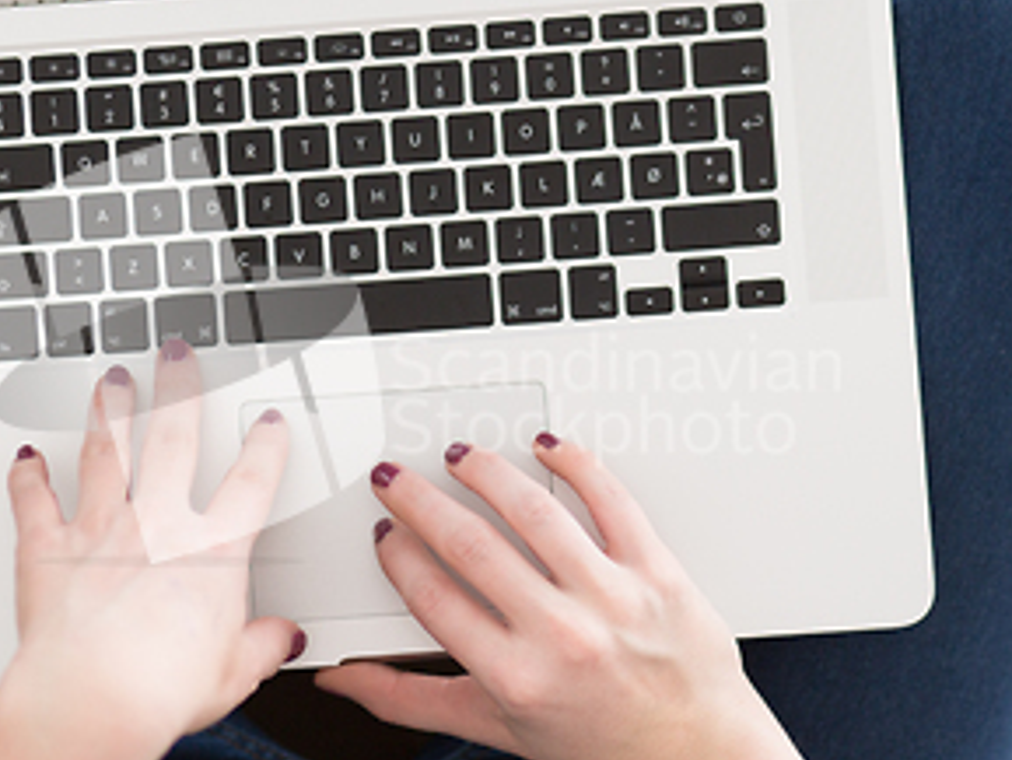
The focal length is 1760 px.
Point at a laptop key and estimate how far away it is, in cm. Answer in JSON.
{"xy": [358, 302], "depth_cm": 60.6}
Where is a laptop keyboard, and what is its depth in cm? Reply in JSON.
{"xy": [379, 180], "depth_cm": 60.8}
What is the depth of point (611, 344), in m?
0.604
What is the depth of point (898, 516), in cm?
61.0
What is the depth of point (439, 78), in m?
0.608
